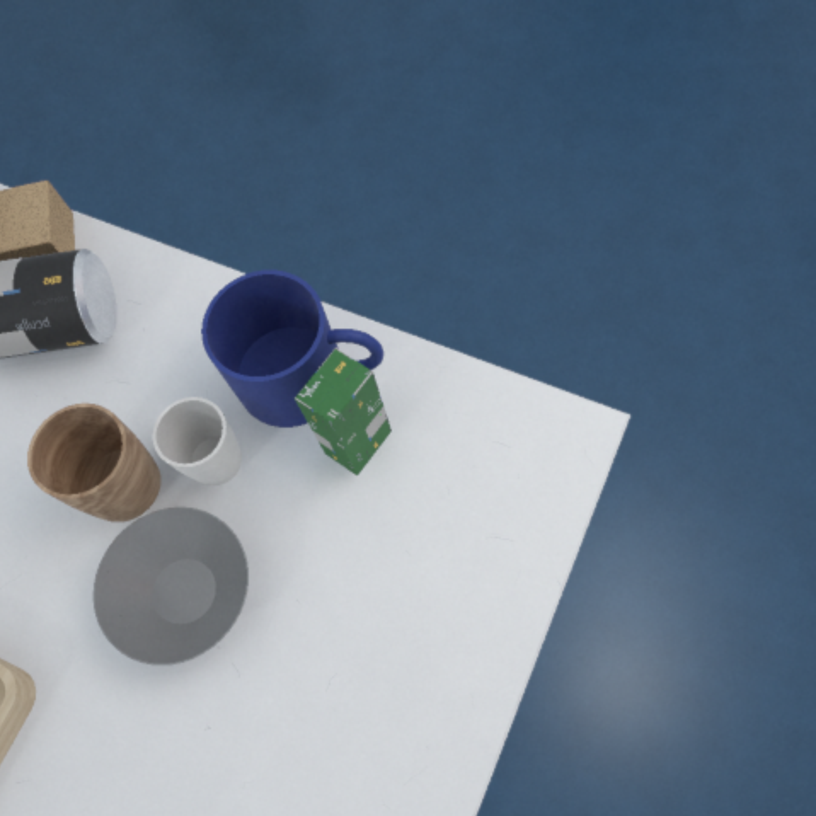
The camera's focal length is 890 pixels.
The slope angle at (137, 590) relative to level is 41 degrees.
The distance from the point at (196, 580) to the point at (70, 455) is 130 millimeters.
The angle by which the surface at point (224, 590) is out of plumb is 50 degrees.
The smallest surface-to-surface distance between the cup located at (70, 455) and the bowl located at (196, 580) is 13 millimeters.
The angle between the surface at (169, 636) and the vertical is 49 degrees.
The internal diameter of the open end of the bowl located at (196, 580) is 106 millimeters.
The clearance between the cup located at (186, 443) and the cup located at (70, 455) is 12 millimeters.
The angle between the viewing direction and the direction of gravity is 23 degrees.
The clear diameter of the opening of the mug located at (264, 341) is 79 millimeters.
